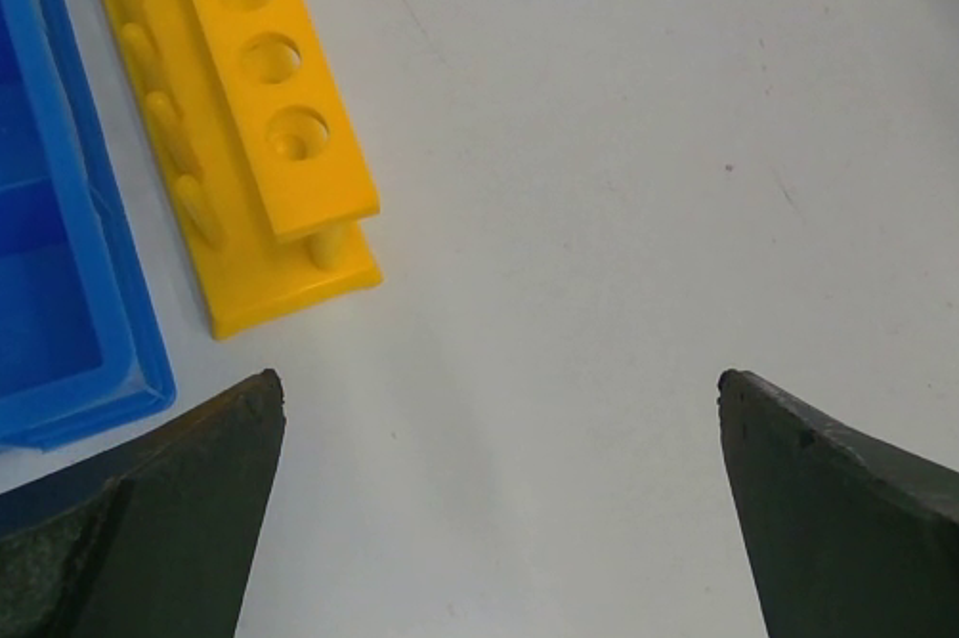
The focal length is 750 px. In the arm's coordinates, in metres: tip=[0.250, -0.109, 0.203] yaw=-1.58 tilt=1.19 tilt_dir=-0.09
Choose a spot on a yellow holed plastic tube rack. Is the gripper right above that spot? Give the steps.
Yellow holed plastic tube rack: pixel (262, 165)
Spot straight below the gripper: (427, 473)
Error right in the picture ≈ -0.066 m
Error up in the picture ≈ 0.096 m
Picture right, in the arm's axes = (cos(yaw), sin(yaw)) = (cos(-1.58), sin(-1.58)) = (-0.009, -1.000)
Picture up, in the arm's axes = (-sin(yaw), cos(yaw)) = (1.000, -0.009)
Move = error right * picture right + error up * picture up = -0.066 * (-0.009, -1.000) + 0.096 * (1.000, -0.009) = (0.097, 0.065) m
Goal = tip + move = (0.250, -0.109) + (0.097, 0.065) = (0.347, -0.044) m
Distance to move = sqrt(0.097^2 + 0.065^2) = 0.117 m
Lined up (within 0.02 m)? 0.117 >= 0.02, so no
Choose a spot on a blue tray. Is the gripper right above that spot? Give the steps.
Blue tray: pixel (25, 327)
Spot straight below the gripper: (427, 473)
Error right in the picture ≈ -0.171 m
Error up in the picture ≈ 0.058 m
Picture right, in the arm's axes = (cos(yaw), sin(yaw)) = (cos(-1.58), sin(-1.58)) = (-0.009, -1.000)
Picture up, in the arm's axes = (-sin(yaw), cos(yaw)) = (1.000, -0.009)
Move = error right * picture right + error up * picture up = -0.171 * (-0.009, -1.000) + 0.058 * (1.000, -0.009) = (0.060, 0.170) m
Goal = tip + move = (0.250, -0.109) + (0.060, 0.170) = (0.310, 0.061) m
Distance to move = sqrt(0.060^2 + 0.170^2) = 0.180 m
Lined up (within 0.02 m)? 0.180 >= 0.02, so no
